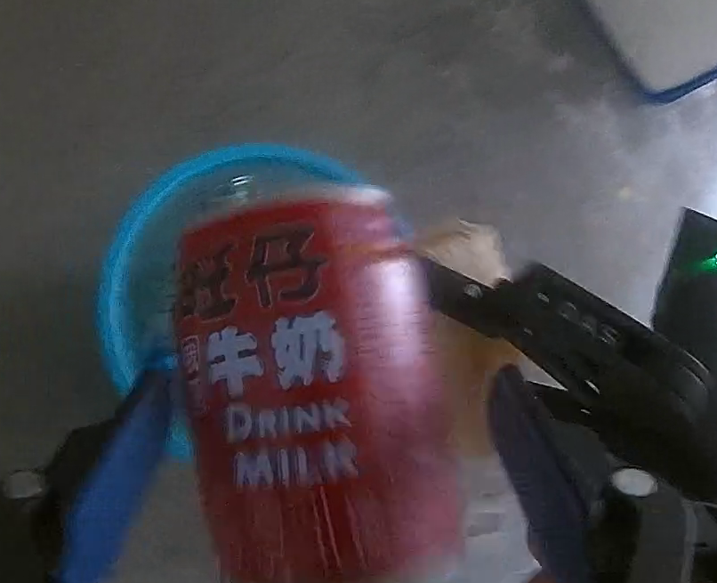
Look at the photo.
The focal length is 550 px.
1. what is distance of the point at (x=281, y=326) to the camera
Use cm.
10.7 cm
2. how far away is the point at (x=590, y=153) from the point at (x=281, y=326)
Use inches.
38.2 in
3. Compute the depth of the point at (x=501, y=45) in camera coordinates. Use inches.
34.9 in
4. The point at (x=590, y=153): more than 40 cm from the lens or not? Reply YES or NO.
YES
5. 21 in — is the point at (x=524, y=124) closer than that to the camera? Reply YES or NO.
NO
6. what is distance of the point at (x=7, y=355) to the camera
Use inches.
19.6 in
